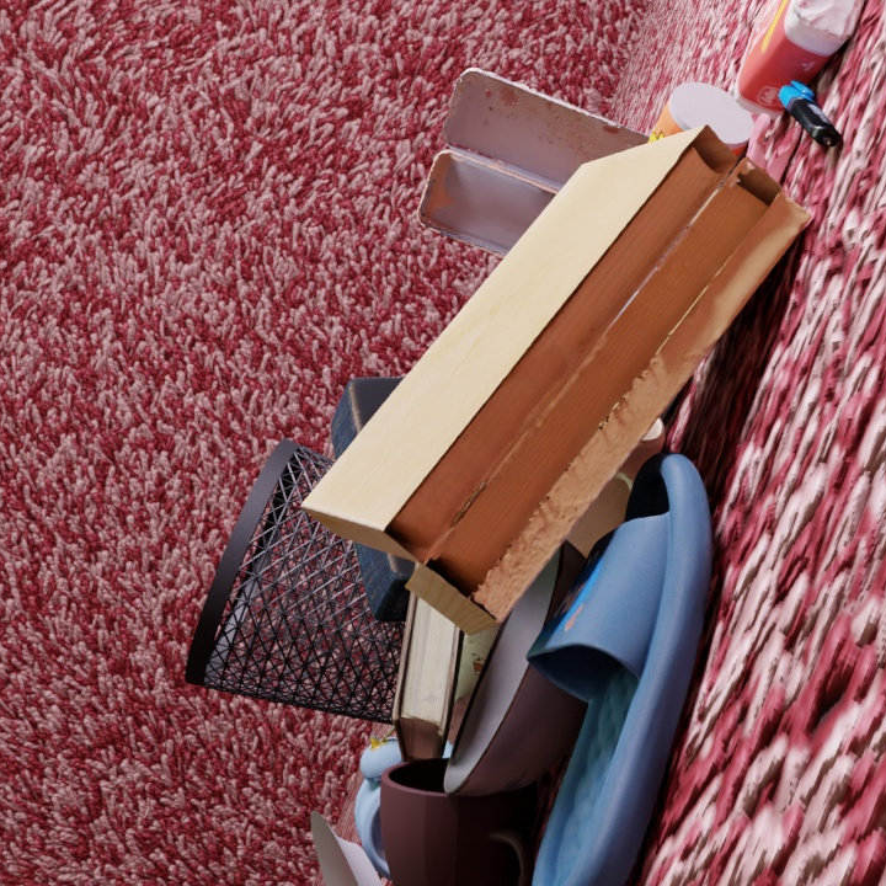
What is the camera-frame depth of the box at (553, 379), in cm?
55.4
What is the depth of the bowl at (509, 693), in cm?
59.8
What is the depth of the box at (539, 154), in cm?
100.9
